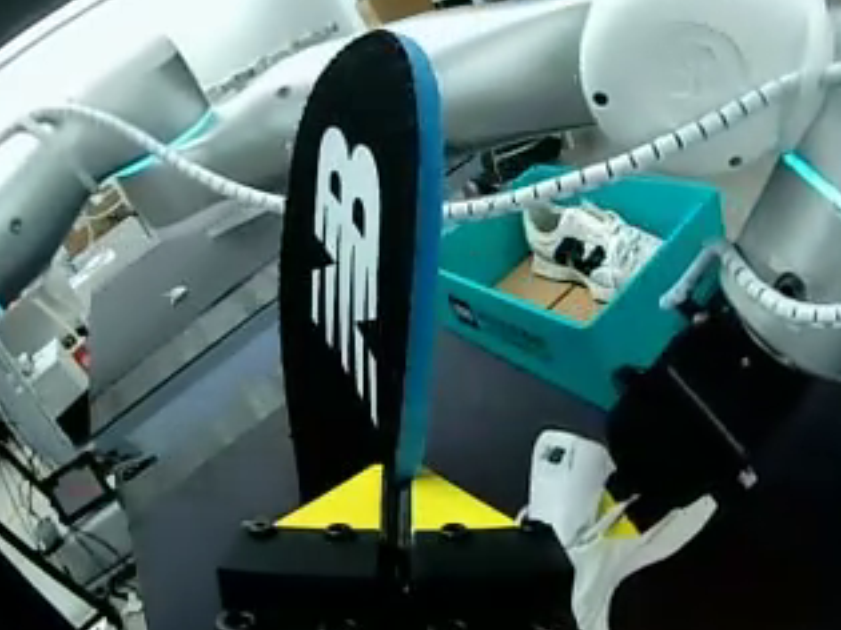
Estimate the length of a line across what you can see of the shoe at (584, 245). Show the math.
Actual size ~ 11.4 cm
Opposite edges: (569, 280), (599, 211)
Size in pixels = sqrt((599 - 569)**2 + (280 - 211)**2) = 75 px
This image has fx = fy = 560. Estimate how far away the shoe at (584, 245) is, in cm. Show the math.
Distance = focal length * actual size / size in pixels = 560 * 11.4 / 75 = 85.1 cm
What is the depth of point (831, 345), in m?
0.191
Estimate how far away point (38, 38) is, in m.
3.610
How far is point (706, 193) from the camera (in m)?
0.666
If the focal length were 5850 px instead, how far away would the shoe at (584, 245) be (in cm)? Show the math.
Distance = focal length * actual size / size in pixels = 5850 * 11.4 / 75 = 889.2 cm
